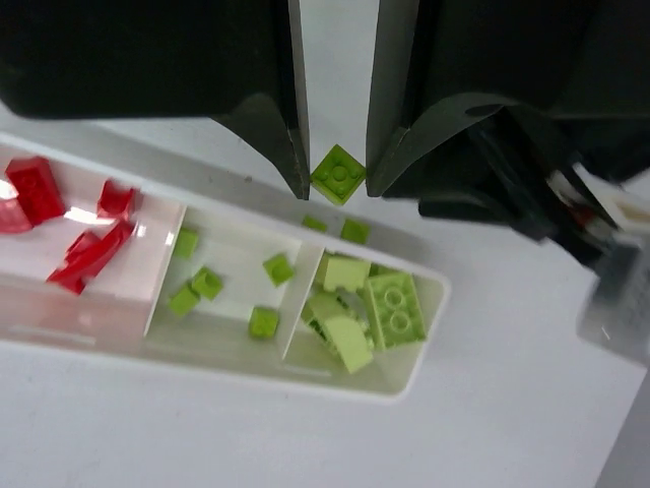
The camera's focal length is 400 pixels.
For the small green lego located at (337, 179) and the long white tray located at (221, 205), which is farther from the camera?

My answer is the long white tray.

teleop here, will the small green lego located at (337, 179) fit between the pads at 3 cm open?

yes

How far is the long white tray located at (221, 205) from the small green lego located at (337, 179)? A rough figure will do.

approx 8 cm

